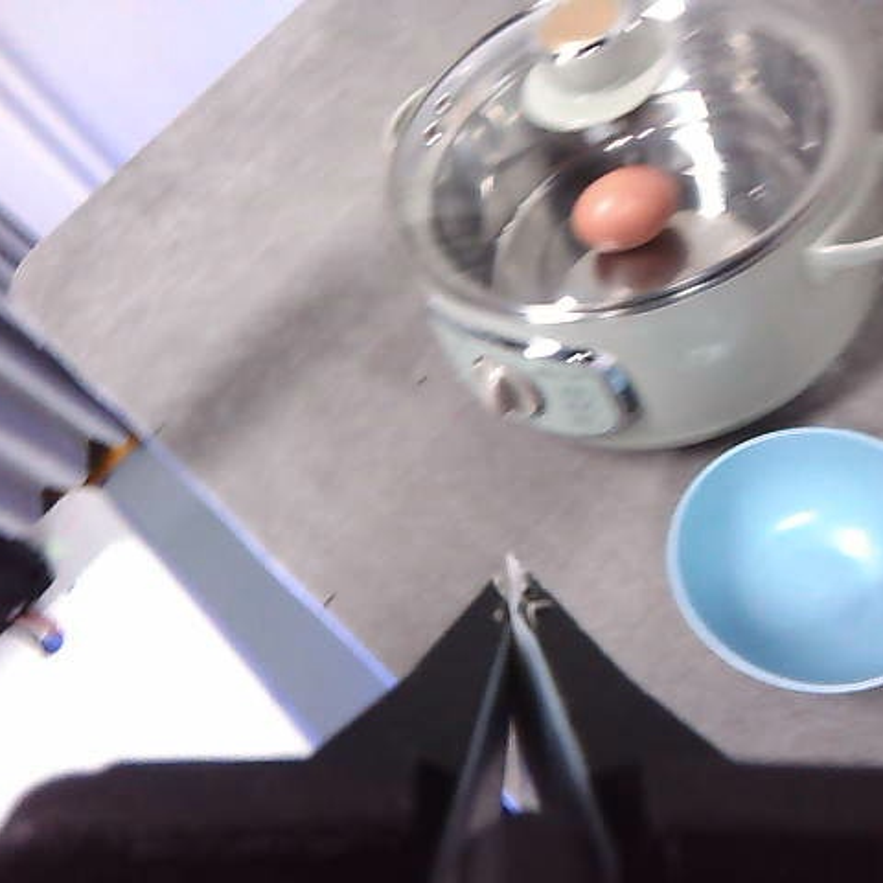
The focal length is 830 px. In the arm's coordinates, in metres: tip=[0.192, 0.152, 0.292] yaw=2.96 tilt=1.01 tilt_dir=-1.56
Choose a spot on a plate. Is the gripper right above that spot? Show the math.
Plate: pixel (823, 558)
Spot straight below the gripper: (696, 865)
Error right in the picture ≈ 0.076 m
Error up in the picture ≈ 0.125 m
Picture right, in the arm's axes = (cos(yaw), sin(yaw)) = (cos(2.96), sin(2.96)) = (-0.984, 0.181)
Picture up, in the arm's axes = (-sin(yaw), cos(yaw)) = (-0.181, -0.984)
Move = error right * picture right + error up * picture up = 0.076 * (-0.984, 0.181) + 0.125 * (-0.181, -0.984) = (-0.097, -0.109) m
Target = tip + move = (0.192, 0.152) + (-0.097, -0.109) = (0.095, 0.043) m
Distance to move = sqrt((-0.097)^2 + (-0.109)^2) = 0.146 m
Lined up (within 0.02 m)? 0.146 >= 0.02, so no
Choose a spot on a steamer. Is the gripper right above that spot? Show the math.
Steamer: pixel (685, 352)
Spot straight below the gripper: (696, 865)
Error right in the picture ≈ 0.028 m
Error up in the picture ≈ 0.187 m
Picture right, in the arm's axes = (cos(yaw), sin(yaw)) = (cos(2.96), sin(2.96)) = (-0.984, 0.181)
Picture up, in the arm's axes = (-sin(yaw), cos(yaw)) = (-0.181, -0.984)
Move = error right * picture right + error up * picture up = 0.028 * (-0.984, 0.181) + 0.187 * (-0.181, -0.984) = (-0.061, -0.179) m
Target = tip + move = (0.192, 0.152) + (-0.061, -0.179) = (0.131, -0.027) m
Distance to move = sqrt((-0.061)^2 + (-0.179)^2) = 0.189 m
Lined up (within 0.02 m)? 0.189 >= 0.02, so no
